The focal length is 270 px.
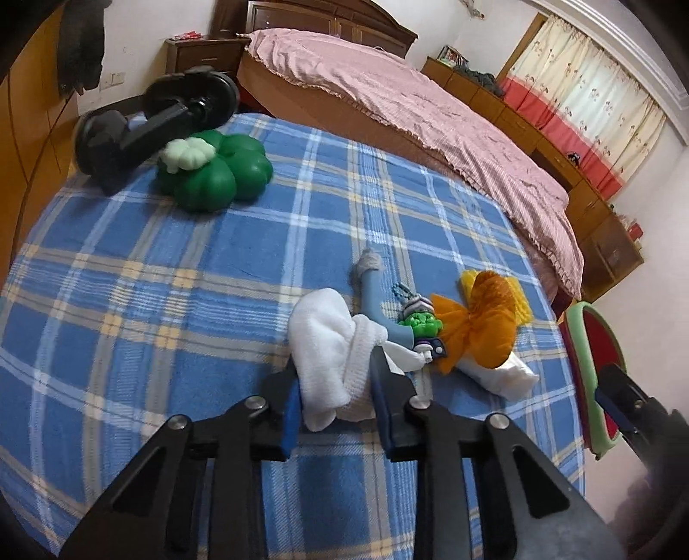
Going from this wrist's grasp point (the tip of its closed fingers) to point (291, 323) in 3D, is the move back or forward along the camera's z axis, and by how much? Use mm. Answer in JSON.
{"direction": "back", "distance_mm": 23}

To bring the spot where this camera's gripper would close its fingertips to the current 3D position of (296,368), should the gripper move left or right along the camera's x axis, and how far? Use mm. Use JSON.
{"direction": "left", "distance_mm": 18}

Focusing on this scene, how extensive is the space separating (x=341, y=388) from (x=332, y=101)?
1.039 m

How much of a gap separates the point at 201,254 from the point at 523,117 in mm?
3258

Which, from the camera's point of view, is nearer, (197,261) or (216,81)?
(197,261)

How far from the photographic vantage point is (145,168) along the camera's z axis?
169 millimetres

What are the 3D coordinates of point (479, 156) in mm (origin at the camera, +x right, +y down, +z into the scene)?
(450, -420, 703)

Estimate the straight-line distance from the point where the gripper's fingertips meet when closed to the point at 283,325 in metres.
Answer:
0.037

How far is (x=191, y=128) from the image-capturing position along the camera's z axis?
0.182m

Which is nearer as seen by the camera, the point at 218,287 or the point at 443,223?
the point at 218,287

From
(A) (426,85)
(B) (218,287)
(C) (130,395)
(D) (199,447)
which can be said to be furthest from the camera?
(A) (426,85)

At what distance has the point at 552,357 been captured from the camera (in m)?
0.215

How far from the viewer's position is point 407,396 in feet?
0.276

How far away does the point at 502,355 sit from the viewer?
128 millimetres

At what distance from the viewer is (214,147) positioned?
171mm

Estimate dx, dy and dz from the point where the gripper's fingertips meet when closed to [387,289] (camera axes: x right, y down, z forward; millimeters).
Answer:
(33, -32, 55)

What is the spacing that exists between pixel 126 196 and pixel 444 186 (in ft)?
1.178

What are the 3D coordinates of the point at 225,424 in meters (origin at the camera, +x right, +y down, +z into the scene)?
(-0.034, 0.041, 0.066)

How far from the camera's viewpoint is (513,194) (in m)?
0.642

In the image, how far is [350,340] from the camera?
11.2 centimetres

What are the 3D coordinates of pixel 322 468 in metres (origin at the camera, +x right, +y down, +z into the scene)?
(-0.010, 0.091, 0.109)

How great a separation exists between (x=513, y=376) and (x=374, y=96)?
3.233 ft

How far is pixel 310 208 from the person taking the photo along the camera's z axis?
0.204m

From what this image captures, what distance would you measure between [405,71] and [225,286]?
230.8 centimetres

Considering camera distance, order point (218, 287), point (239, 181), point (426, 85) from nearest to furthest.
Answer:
point (218, 287), point (239, 181), point (426, 85)

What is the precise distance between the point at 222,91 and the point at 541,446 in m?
0.434

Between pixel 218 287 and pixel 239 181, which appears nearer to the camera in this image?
pixel 218 287
